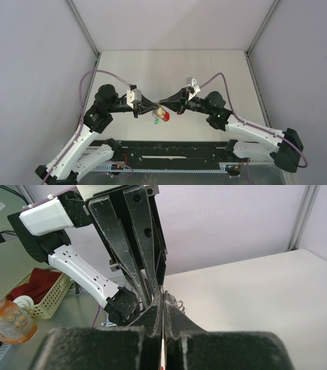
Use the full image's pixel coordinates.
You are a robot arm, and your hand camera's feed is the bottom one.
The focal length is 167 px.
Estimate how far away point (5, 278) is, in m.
0.734
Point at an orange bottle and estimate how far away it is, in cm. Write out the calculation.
Pixel: (15, 321)
Opposite edges: (18, 305), (18, 343)
Span in pixels = 343 − 305 = 38 px
Real span ≈ 12.5 cm
Distance = focal length × real span / span in pixels = 167 × 12.5 / 38 = 54.9 cm
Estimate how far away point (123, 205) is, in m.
0.155
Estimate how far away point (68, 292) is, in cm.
75.8
